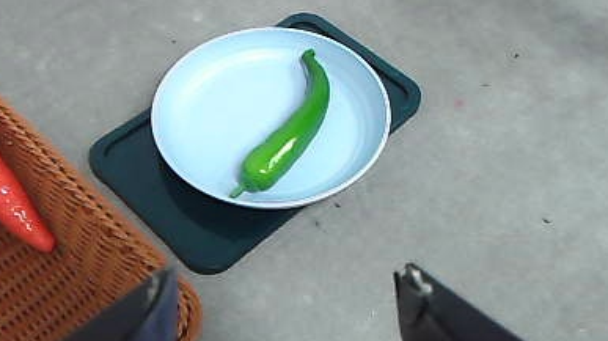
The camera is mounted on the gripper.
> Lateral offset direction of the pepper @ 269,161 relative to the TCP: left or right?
left
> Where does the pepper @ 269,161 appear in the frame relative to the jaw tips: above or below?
above
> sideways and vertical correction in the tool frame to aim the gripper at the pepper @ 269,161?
left 1.8 centimeters, down 14.1 centimeters
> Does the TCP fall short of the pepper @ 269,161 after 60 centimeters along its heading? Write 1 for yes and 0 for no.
0
